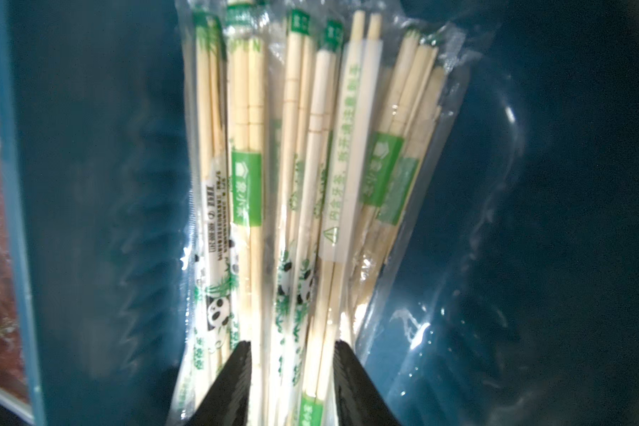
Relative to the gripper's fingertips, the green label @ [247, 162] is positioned 17 mm left, 64 mm up and 25 mm forward.
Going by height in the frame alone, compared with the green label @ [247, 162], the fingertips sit lower.
